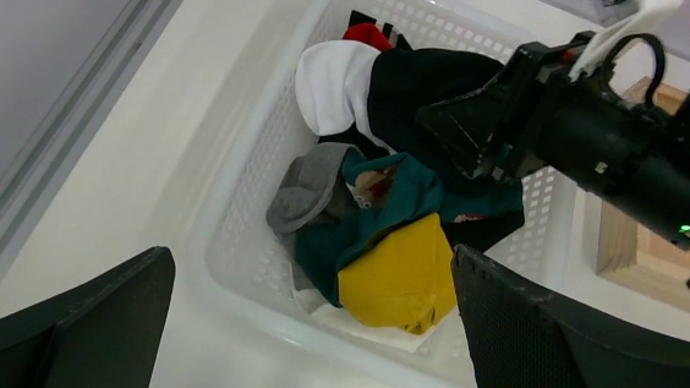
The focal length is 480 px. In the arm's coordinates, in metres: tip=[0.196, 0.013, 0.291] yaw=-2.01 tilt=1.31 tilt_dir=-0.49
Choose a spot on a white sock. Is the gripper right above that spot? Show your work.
White sock: at (335, 86)
Going straight down, the gripper lands at: (250, 358)
Offset right in the image ≈ 0.059 m
Offset up in the image ≈ 0.223 m
Image right, in the arm's axes = (cos(yaw), sin(yaw)) = (cos(-2.01), sin(-2.01)) = (-0.425, -0.905)
Image up, in the arm's axes = (-sin(yaw), cos(yaw)) = (0.905, -0.425)
Move = offset right × image right + offset up × image up = 0.059 × (-0.425, -0.905) + 0.223 × (0.905, -0.425) = (0.177, -0.148) m
Target = tip + move = (0.196, 0.013) + (0.177, -0.148) = (0.373, -0.135) m
Distance to move = √(0.177² + (-0.148)²) = 0.231 m
Lined up (within 0.02 m)? 0.231 ≥ 0.02, so no
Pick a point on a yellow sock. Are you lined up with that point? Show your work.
Yellow sock: at (403, 276)
Going straight down, the gripper lands at: (250, 358)
Offset right in the image ≈ 0.109 m
Offset up in the image ≈ 0.055 m
Image right, in the arm's axes = (cos(yaw), sin(yaw)) = (cos(-2.01), sin(-2.01)) = (-0.425, -0.905)
Image up, in the arm's axes = (-sin(yaw), cos(yaw)) = (0.905, -0.425)
Move = offset right × image right + offset up × image up = 0.109 × (-0.425, -0.905) + 0.055 × (0.905, -0.425) = (0.003, -0.122) m
Target = tip + move = (0.196, 0.013) + (0.003, -0.122) = (0.199, -0.109) m
Distance to move = √(0.003² + (-0.122)²) = 0.122 m
Lined up (within 0.02 m)? 0.122 ≥ 0.02, so no
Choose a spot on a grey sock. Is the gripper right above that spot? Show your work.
Grey sock: at (305, 196)
Going straight down, the gripper lands at: (250, 358)
Offset right in the image ≈ 0.036 m
Offset up in the image ≈ 0.126 m
Image right, in the arm's axes = (cos(yaw), sin(yaw)) = (cos(-2.01), sin(-2.01)) = (-0.425, -0.905)
Image up, in the arm's axes = (-sin(yaw), cos(yaw)) = (0.905, -0.425)
Move = offset right × image right + offset up × image up = 0.036 × (-0.425, -0.905) + 0.126 × (0.905, -0.425) = (0.099, -0.086) m
Target = tip + move = (0.196, 0.013) + (0.099, -0.086) = (0.295, -0.073) m
Distance to move = √(0.099² + (-0.086)²) = 0.131 m
Lined up (within 0.02 m)? 0.131 ≥ 0.02, so no
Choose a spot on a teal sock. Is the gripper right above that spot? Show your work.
Teal sock: at (378, 202)
Going straight down, the gripper lands at: (250, 358)
Offset right in the image ≈ 0.090 m
Offset up in the image ≈ 0.111 m
Image right, in the arm's axes = (cos(yaw), sin(yaw)) = (cos(-2.01), sin(-2.01)) = (-0.425, -0.905)
Image up, in the arm's axes = (-sin(yaw), cos(yaw)) = (0.905, -0.425)
Move = offset right × image right + offset up × image up = 0.090 × (-0.425, -0.905) + 0.111 × (0.905, -0.425) = (0.062, -0.129) m
Target = tip + move = (0.196, 0.013) + (0.062, -0.129) = (0.258, -0.116) m
Distance to move = √(0.062² + (-0.129)²) = 0.143 m
Lined up (within 0.02 m)? 0.143 ≥ 0.02, so no
